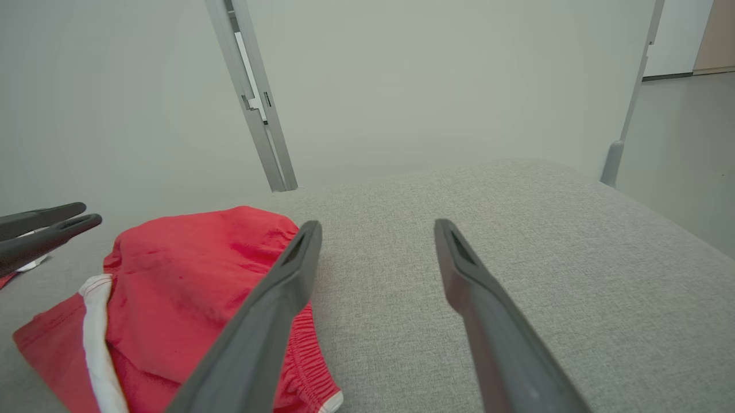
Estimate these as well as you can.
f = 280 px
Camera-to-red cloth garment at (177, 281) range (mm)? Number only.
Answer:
212
